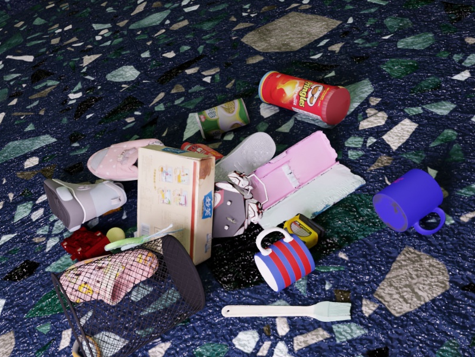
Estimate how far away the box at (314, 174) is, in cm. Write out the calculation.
Opposite edges: (259, 224), (348, 168)
Actual size ~ 21.3 cm
Apparent size = sqrt((348 - 259)**2 + (224 - 168)**2) = 105 px
Focal length ~ 550 px
Distance from the camera = focal length * actual size / apparent size = 550 * 21.3 / 105 = 111.6 cm
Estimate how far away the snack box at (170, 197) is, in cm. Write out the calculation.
Opposite edges: (201, 153), (196, 265)
Actual size ~ 21.6 cm
Apparent size = sqrt((201 - 196)**2 + (265 - 153)**2) = 112 px
Distance from the camera = focal length * actual size / apparent size = 550 * 21.6 / 112 = 106.1 cm
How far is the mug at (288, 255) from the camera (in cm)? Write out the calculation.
Opposite edges: (264, 229), (296, 280)
Actual size ~ 10.4 cm
Apparent size = sqrt((296 - 264)**2 + (280 - 229)**2) = 60 px
Distance from the camera = focal length * actual size / apparent size = 550 * 10.4 / 60 = 95.3 cm
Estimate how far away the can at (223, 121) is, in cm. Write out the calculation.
Opposite edges: (199, 127), (247, 109)
Actual size ~ 12.5 cm
Apparent size = sqrt((247 - 199)**2 + (127 - 109)**2) = 51 px
Distance from the camera = focal length * actual size / apparent size = 550 * 12.5 / 51 = 134.8 cm
